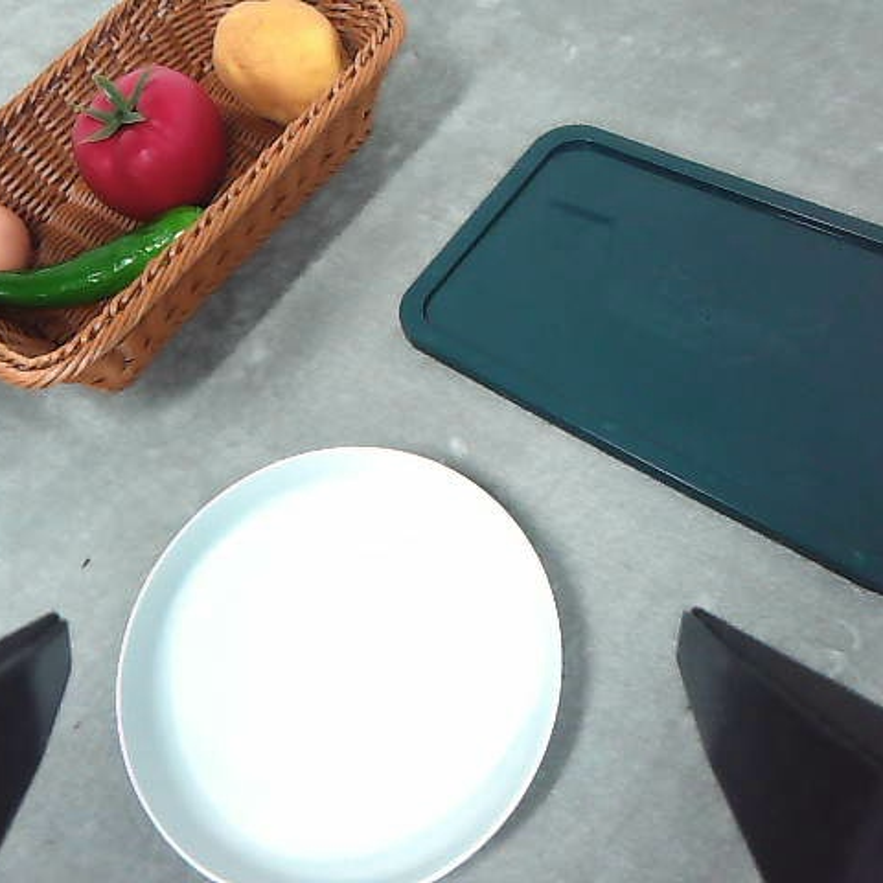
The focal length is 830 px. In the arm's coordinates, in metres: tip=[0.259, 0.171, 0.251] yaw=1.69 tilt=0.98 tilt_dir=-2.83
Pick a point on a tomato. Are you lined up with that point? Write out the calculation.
Tomato: pixel (151, 140)
Spot straight below the gripper: (532, 851)
Gap right in the picture ~ -0.155 m
Gap up in the picture ~ 0.327 m
Picture right, in the arm's axes = (cos(yaw), sin(yaw)) = (cos(1.69), sin(1.69)) = (-0.119, 0.993)
Picture up, in the arm's axes = (-sin(yaw), cos(yaw)) = (-0.993, -0.119)
Move = gap right * picture right + gap up * picture up = -0.155 * (-0.119, 0.993) + 0.327 * (-0.993, -0.119) = (-0.306, -0.193) m
Goal = tip + move = (0.259, 0.171) + (-0.306, -0.193) = (-0.047, -0.022) m
Length of the move = sqrt((-0.306)**2 + (-0.193)**2) = 0.362 m
Lined up (within 0.02 m)? 0.362 >= 0.02, so no
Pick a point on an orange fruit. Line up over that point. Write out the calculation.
Orange fruit: pixel (276, 54)
Spot straight below the gripper: (532, 851)
Gap right in the picture ~ -0.091 m
Gap up in the picture ~ 0.382 m
Picture right, in the arm's axes = (cos(yaw), sin(yaw)) = (cos(1.69), sin(1.69)) = (-0.119, 0.993)
Picture up, in the arm's axes = (-sin(yaw), cos(yaw)) = (-0.993, -0.119)
Move = gap right * picture right + gap up * picture up = -0.091 * (-0.119, 0.993) + 0.382 * (-0.993, -0.119) = (-0.368, -0.136) m
Goal = tip + move = (0.259, 0.171) + (-0.368, -0.136) = (-0.109, 0.035) m
Length of the move = sqrt((-0.368)**2 + (-0.136)**2) = 0.392 m
Lined up before moving (within 0.02 m)? 0.392 >= 0.02, so no
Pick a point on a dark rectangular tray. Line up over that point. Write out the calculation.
Dark rectangular tray: pixel (688, 339)
Spot straight below the gripper: (532, 851)
Gap right in the picture ~ 0.094 m
Gap up in the picture ~ 0.210 m
Picture right, in the arm's axes = (cos(yaw), sin(yaw)) = (cos(1.69), sin(1.69)) = (-0.119, 0.993)
Picture up, in the arm's axes = (-sin(yaw), cos(yaw)) = (-0.993, -0.119)
Move = gap right * picture right + gap up * picture up = 0.094 * (-0.119, 0.993) + 0.210 * (-0.993, -0.119) = (-0.220, 0.068) m
Goal = tip + move = (0.259, 0.171) + (-0.220, 0.068) = (0.039, 0.239) m
Length of the move = sqrt((-0.220)**2 + 0.068**2) = 0.230 m
Lined up before moving (within 0.02 m)? 0.230 >= 0.02, so no
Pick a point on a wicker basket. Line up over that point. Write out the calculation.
Wicker basket: pixel (238, 205)
Spot straight below the gripper: (532, 851)
Gap right in the picture ~ -0.108 m
Gap up in the picture ~ 0.279 m
Picture right, in the arm's axes = (cos(yaw), sin(yaw)) = (cos(1.69), sin(1.69)) = (-0.119, 0.993)
Picture up, in the arm's axes = (-sin(yaw), cos(yaw)) = (-0.993, -0.119)
Move = gap right * picture right + gap up * picture up = -0.108 * (-0.119, 0.993) + 0.279 * (-0.993, -0.119) = (-0.264, -0.140) m
Goal = tip + move = (0.259, 0.171) + (-0.264, -0.140) = (-0.005, 0.031) m
Length of the move = sqrt((-0.264)**2 + (-0.140)**2) = 0.299 m
Lined up before moving (within 0.02 m)? 0.299 >= 0.02, so no
